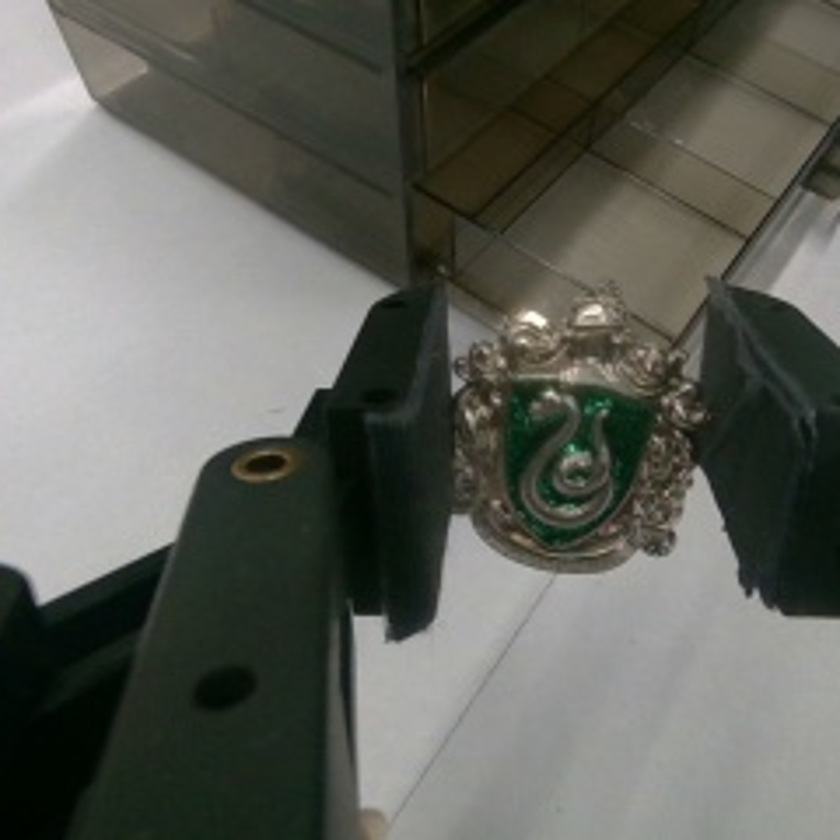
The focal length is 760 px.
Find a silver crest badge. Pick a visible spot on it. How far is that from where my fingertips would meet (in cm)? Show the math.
Where the fingertips would meet: at (558, 387), depth ~ 10.8 cm
Silver crest badge: at (575, 435), depth ~ 9.2 cm
Ahead = object depth - fingertip depth = 9.2 - 10.8 = -1.6 cm
Right of the fingertips ~ 0.1 cm
Down from the fingertips ~ 0.6 cm
Distance = sqrt(ahead**2 + right**2 + down**2) = sqrt((-1.6)**2 + 0.1**2 + 0.6**2) = 1.7 cm
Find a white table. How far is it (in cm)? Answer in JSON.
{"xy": [29, 299], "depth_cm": 20.5}
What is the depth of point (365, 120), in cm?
17.1
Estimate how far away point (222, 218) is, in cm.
22.6
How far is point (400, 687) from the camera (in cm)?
16.0
